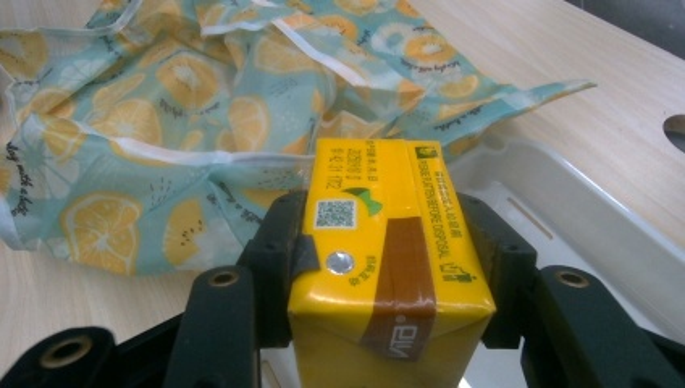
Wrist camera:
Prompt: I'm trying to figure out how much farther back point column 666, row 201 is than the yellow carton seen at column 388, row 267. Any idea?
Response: 152mm

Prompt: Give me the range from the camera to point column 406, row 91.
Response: 206mm

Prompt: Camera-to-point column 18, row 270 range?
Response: 208mm

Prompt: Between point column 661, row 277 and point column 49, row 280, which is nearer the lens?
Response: point column 661, row 277

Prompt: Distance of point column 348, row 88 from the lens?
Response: 205mm

